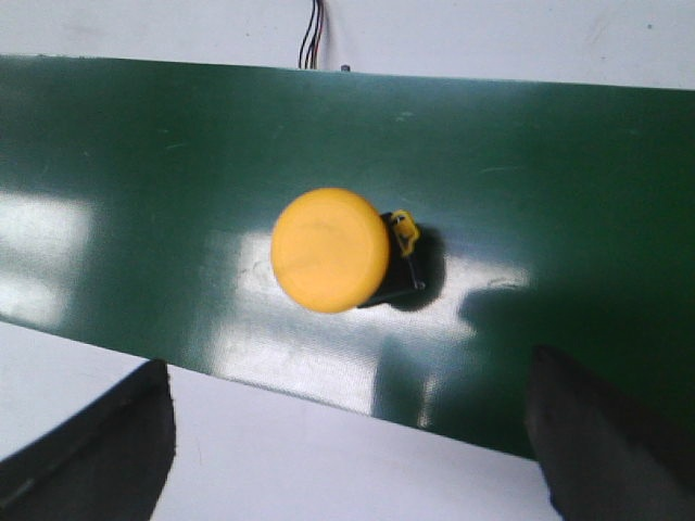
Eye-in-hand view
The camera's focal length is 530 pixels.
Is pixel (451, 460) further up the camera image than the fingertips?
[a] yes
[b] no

[b] no

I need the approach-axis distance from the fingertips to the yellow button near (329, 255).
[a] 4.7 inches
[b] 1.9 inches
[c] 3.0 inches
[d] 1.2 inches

[b] 1.9 inches

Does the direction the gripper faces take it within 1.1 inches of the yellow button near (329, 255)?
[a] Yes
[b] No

[a] Yes

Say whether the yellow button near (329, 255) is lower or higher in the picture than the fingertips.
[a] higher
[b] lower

[a] higher

